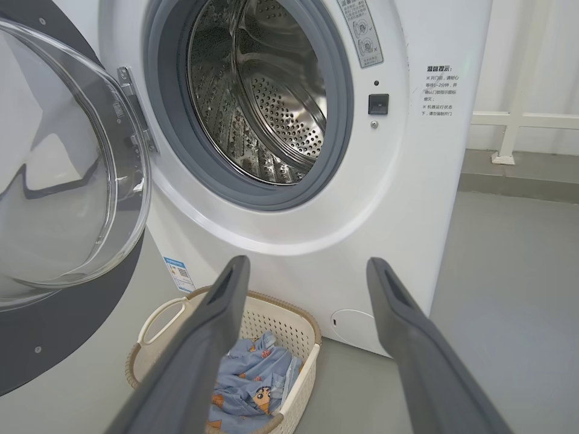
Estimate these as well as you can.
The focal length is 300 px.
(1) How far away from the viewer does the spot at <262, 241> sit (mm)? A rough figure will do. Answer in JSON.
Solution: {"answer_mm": 530}
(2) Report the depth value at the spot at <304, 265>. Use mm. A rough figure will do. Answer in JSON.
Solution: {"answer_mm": 492}
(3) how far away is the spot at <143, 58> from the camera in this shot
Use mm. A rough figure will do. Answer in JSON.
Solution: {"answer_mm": 423}
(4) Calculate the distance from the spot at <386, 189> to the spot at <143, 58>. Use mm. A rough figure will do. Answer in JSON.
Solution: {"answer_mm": 383}
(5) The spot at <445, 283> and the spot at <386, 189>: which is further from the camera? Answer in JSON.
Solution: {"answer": "spot at <445, 283>"}
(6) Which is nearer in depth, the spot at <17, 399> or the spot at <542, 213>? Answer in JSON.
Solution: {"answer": "spot at <17, 399>"}
